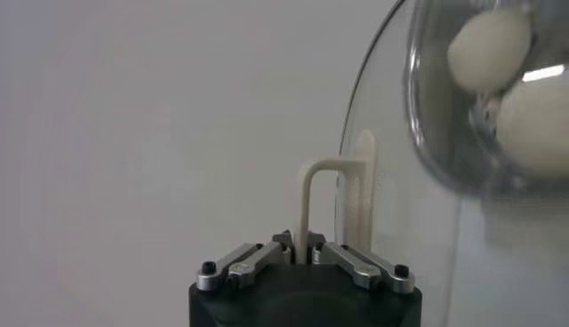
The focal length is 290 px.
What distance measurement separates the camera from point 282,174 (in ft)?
1.697

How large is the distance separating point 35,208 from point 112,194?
0.133 metres

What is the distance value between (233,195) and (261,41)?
274mm

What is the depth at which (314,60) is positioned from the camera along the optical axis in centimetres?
51.5

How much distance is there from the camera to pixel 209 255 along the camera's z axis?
1.681 feet

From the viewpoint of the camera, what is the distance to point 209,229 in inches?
20.13

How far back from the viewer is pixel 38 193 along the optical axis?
0.495 meters

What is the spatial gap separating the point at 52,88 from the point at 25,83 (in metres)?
0.044

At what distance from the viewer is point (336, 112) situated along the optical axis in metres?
0.521

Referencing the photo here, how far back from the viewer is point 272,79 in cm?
51.2

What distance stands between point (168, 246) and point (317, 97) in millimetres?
370

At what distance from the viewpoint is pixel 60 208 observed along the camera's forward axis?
0.495 metres

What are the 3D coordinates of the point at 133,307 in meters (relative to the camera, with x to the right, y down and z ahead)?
(-0.265, 0.247, 0.505)

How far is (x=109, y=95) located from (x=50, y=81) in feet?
0.331

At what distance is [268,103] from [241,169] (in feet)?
0.407

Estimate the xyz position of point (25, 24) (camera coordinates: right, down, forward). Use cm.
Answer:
(-43.4, -23.4, 48.4)

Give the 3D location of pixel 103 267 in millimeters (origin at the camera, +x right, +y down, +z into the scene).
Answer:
(-315, 176, 501)

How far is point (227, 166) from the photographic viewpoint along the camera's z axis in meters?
0.511
